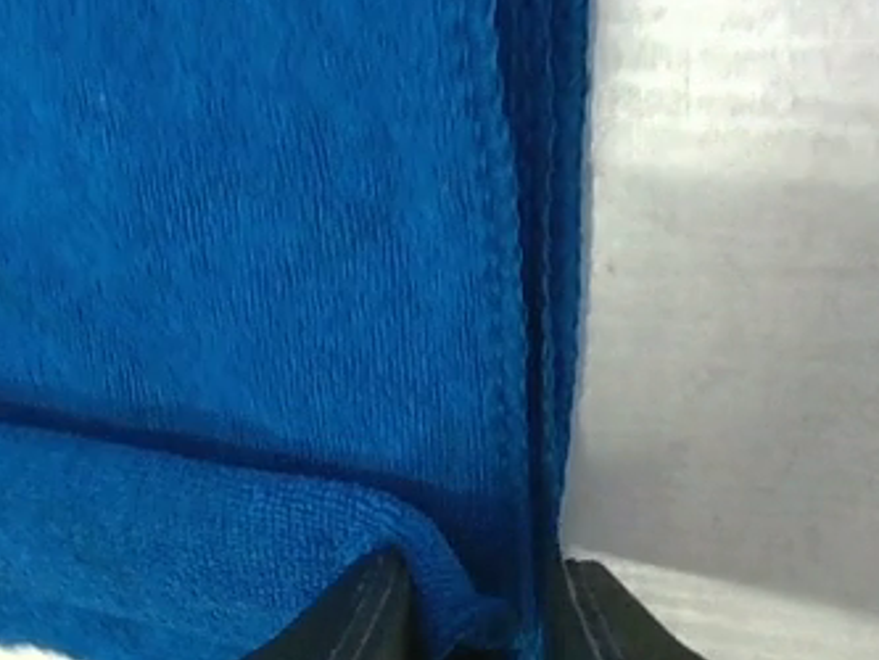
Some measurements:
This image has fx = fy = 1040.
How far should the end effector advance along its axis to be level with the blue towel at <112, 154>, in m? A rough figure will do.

~0.04 metres

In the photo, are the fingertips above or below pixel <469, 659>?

above

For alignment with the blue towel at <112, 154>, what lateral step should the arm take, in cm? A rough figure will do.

left by 5 centimetres

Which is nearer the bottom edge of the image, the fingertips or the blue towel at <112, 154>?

the fingertips

